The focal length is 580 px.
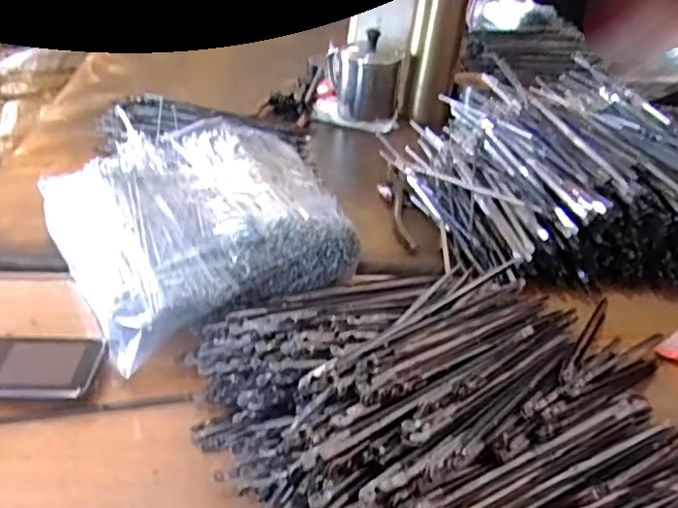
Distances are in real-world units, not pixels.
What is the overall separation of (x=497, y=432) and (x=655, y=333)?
26.0 cm

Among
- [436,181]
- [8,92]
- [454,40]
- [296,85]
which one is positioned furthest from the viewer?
[8,92]

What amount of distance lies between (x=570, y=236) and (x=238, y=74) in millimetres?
608

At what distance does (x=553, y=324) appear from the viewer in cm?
41.2

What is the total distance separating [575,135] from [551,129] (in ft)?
0.082

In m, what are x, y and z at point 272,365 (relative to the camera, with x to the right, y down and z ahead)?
(-0.042, 0.070, 0.365)

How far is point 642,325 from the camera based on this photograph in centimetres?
48.8

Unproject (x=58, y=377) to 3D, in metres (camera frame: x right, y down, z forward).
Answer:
(-0.185, 0.081, 0.383)

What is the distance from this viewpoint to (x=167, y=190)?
1.596 feet

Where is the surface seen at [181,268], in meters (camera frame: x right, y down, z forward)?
(-0.114, 0.010, 0.419)

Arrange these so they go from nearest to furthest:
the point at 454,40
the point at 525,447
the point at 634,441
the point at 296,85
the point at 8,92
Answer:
the point at 525,447, the point at 634,441, the point at 454,40, the point at 296,85, the point at 8,92

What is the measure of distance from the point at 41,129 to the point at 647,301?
68.9cm

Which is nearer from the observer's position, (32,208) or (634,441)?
(634,441)

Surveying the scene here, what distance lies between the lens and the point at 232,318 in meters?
0.395

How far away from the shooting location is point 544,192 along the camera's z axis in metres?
0.514

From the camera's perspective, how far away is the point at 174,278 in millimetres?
408

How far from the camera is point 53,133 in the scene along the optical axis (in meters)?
0.690

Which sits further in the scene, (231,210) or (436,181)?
(436,181)

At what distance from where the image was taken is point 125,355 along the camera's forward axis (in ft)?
1.230

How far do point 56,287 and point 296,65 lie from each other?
0.582 meters

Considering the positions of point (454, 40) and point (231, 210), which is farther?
point (454, 40)

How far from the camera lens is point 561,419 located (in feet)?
1.079

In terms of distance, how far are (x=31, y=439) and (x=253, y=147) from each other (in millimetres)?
306
